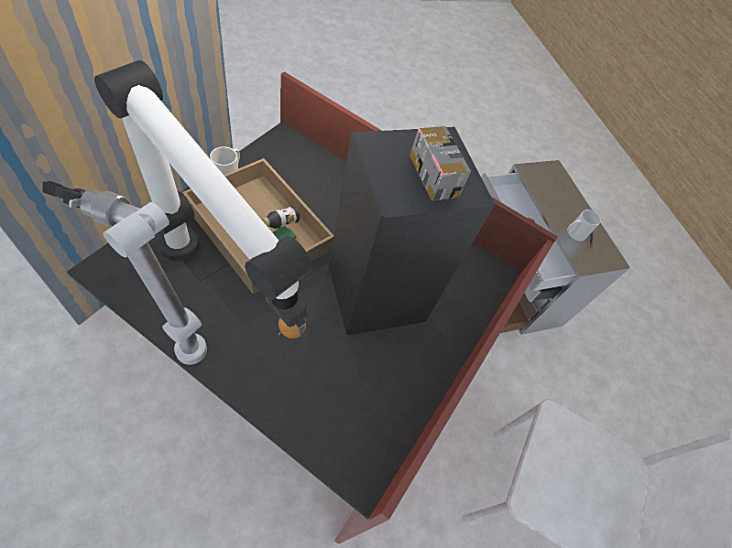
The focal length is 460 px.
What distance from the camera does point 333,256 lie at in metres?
1.411

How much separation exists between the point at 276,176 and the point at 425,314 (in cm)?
68.6

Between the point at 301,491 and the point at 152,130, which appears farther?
the point at 301,491

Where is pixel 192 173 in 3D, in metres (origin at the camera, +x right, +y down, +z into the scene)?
(-0.346, -0.201, 0.927)

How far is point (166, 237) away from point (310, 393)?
621 mm

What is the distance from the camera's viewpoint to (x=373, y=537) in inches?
69.33

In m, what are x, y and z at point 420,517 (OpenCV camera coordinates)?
(0.212, 0.959, 1.825)

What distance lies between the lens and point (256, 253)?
90.3 cm

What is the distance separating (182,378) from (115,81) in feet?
4.425

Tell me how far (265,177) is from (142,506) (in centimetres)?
128.1

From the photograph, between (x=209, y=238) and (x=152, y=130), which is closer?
(x=152, y=130)

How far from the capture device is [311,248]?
143.0cm

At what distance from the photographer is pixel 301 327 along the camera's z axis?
105.9 centimetres

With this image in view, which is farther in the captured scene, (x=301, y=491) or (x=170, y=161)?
(x=301, y=491)

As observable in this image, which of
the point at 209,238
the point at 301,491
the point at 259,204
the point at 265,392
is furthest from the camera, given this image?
the point at 301,491

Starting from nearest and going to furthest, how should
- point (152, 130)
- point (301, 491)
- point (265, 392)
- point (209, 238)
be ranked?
point (152, 130) → point (265, 392) → point (209, 238) → point (301, 491)

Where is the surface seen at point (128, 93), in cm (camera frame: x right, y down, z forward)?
(-48.8, -37.1, 95.5)

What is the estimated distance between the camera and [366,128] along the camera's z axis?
1600 millimetres

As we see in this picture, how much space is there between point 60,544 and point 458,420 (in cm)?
155.9

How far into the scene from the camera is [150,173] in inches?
45.05

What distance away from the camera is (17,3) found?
114.1 centimetres

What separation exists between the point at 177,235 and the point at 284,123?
2.355 ft

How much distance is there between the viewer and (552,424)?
5.356 feet
